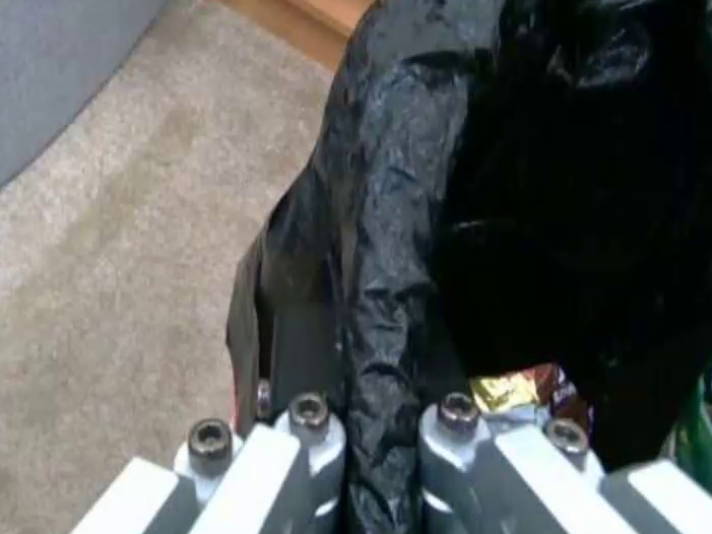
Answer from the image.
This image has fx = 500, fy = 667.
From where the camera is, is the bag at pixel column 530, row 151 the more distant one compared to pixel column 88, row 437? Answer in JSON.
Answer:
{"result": false}
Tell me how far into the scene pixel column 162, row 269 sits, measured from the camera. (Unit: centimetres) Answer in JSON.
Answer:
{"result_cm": 50.6}
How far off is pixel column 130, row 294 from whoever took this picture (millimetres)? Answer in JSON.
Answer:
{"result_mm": 481}
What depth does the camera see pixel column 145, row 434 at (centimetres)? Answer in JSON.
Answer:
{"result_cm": 41.8}
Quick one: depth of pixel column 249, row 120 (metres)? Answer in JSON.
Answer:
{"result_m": 0.654}
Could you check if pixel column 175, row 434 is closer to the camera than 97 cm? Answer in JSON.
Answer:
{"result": true}
